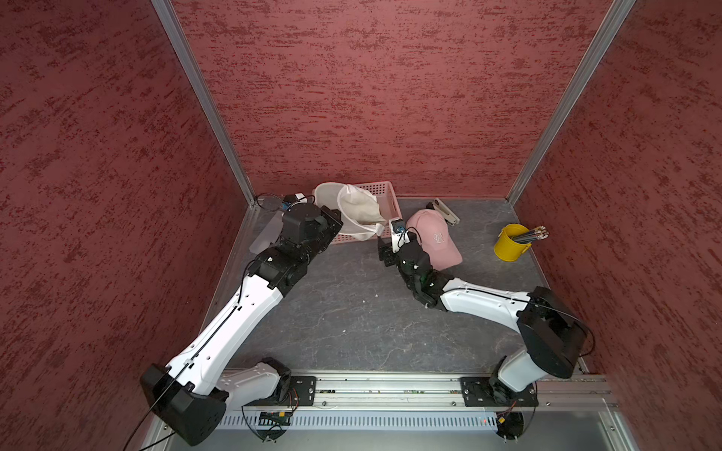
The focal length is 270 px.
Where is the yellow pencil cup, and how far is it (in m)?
(506, 249), 0.971 m
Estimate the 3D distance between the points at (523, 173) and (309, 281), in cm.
97.0
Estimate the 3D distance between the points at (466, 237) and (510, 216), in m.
0.262
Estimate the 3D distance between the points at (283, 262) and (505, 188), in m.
1.094
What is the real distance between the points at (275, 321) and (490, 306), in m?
0.667
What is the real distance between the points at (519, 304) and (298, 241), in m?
0.419
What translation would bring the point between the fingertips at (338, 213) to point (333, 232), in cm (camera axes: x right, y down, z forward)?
-0.1, 4.8, -9.2
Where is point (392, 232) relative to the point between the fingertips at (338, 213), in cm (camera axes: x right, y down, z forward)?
14.5, 5.1, 0.2
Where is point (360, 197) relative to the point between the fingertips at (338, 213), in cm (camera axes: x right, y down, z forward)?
5.4, -5.4, 14.0
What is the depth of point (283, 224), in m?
0.503
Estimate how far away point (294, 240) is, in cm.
50.9
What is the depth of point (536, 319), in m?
0.451
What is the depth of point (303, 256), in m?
0.545
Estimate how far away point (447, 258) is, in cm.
102.8
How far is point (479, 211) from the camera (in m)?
1.192
